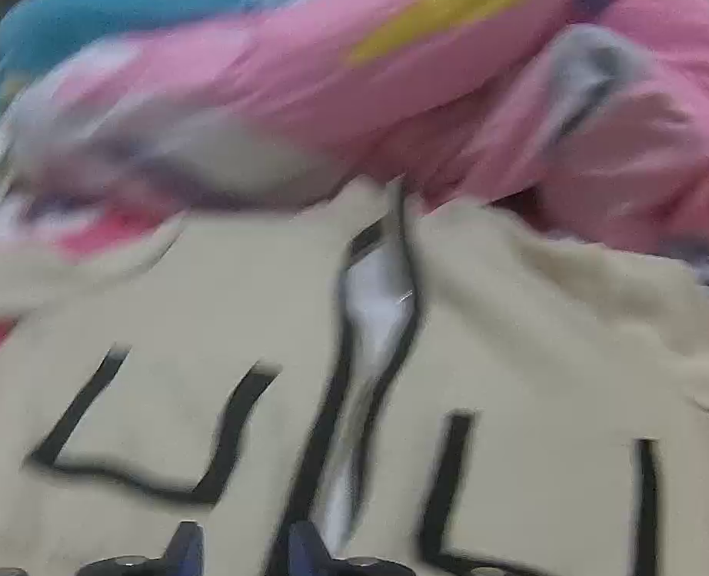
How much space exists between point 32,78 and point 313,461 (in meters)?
0.753

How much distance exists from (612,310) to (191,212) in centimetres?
40.4

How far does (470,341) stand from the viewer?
0.372m

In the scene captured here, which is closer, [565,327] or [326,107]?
[565,327]

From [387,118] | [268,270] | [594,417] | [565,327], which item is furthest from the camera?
[387,118]

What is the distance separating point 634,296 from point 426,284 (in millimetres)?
158

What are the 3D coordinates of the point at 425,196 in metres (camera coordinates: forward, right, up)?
(0.620, 0.079, 0.101)

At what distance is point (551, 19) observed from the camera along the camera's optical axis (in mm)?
591

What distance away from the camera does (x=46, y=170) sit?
644mm

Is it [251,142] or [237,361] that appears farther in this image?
[251,142]

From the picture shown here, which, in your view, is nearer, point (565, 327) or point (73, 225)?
point (565, 327)

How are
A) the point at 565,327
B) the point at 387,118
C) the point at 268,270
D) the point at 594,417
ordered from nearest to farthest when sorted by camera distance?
the point at 594,417
the point at 565,327
the point at 268,270
the point at 387,118

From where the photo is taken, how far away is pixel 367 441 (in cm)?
28.6

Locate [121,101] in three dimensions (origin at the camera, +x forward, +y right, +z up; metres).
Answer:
(0.546, -0.233, 0.206)

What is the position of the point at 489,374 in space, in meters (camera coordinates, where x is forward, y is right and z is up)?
(0.339, 0.083, -0.050)

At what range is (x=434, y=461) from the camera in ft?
0.895

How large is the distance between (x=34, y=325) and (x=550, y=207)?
0.482 m

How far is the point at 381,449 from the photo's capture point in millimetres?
280

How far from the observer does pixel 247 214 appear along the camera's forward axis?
56.7cm

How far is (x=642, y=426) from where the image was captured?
292 mm

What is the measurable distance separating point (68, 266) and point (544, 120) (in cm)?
45.0

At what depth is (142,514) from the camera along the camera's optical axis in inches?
9.16

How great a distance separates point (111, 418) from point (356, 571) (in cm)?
25.0
